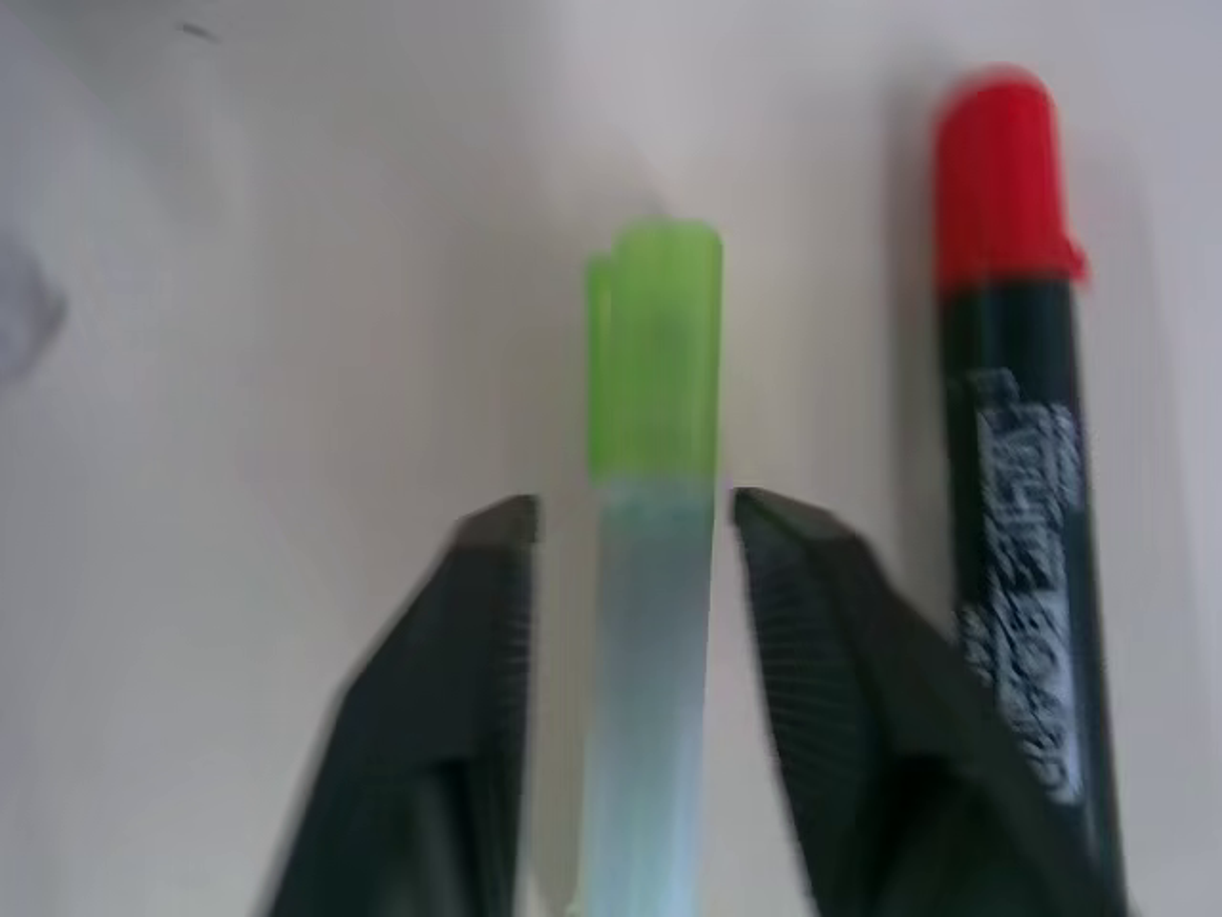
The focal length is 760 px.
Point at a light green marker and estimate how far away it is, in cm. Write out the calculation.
Location: (653, 344)
Edges: (601, 568), (710, 569)
Size in pixels = sqrt((710 - 601)^2 + (569 - 568)^2) = 109 px
Actual size: about 1.5 cm
Depth = focal length * actual size / size in pixels = 760 * 1.5 / 109 = 10.5 cm
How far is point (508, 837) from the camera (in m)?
0.069
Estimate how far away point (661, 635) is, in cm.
10.0
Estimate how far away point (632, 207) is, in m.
0.124
